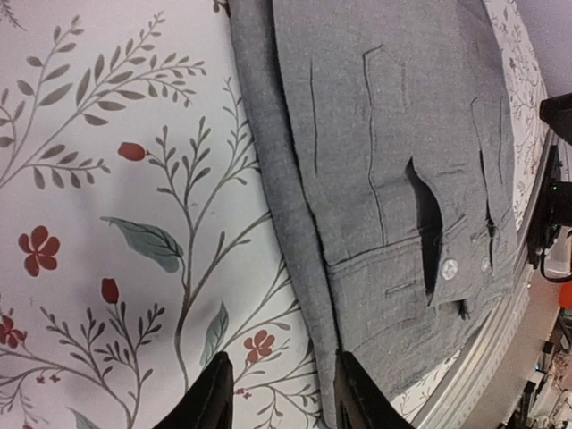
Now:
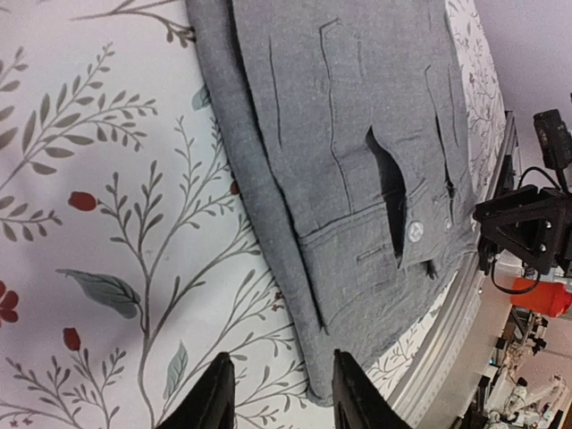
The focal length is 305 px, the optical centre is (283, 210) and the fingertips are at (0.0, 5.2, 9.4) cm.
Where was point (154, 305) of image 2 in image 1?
[197, 260]
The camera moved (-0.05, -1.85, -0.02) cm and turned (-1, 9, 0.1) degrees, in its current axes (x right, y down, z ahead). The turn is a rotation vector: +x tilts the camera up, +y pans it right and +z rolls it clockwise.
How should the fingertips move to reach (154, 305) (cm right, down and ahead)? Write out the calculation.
In image 1: (197, 260)
Lens distortion: too large to triangulate
Depth by eye ≈ 10.2 cm
Right of the camera ≈ -4.8 cm
Down from the camera ≈ 3.5 cm
From the fingertips = (right, down, depth) - fingertips = (-4.8, 3.5, 10.2) - (0.0, 5.2, 9.4) = (-4.8, -1.7, 0.8) cm
Between the fingers? maybe
